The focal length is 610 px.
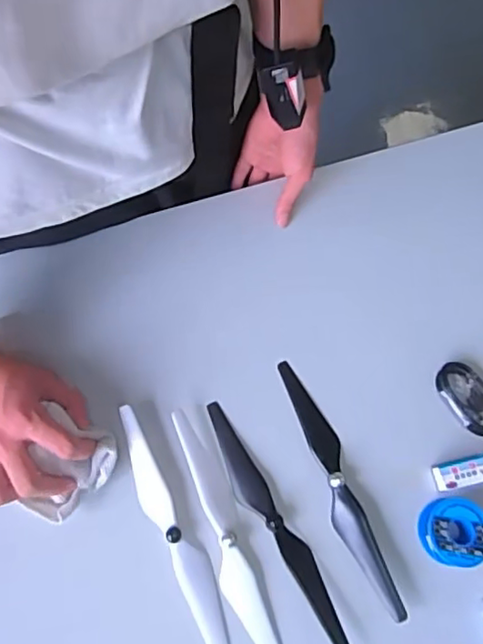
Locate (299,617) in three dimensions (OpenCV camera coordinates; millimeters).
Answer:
(46, 245, 533)

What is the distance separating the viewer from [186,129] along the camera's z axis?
0.53 meters

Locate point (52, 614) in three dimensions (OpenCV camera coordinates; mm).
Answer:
(-174, 263, 561)

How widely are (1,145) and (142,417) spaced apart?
272mm

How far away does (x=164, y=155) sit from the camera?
0.52 m

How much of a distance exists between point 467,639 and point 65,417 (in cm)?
39.3

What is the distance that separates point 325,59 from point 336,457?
0.36 m

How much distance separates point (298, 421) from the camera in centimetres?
59.2

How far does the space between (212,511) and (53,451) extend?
0.15 meters

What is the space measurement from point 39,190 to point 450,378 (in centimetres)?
42.2

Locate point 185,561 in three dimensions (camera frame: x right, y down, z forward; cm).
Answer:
(-5.1, 20.4, 53.7)

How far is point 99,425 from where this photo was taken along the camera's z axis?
560 mm

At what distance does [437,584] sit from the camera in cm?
57.1

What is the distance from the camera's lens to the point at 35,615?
0.56 meters

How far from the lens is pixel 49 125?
41.8 cm

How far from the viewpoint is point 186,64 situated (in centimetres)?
47.3

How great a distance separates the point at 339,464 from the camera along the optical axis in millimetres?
578

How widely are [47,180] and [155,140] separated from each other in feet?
0.31
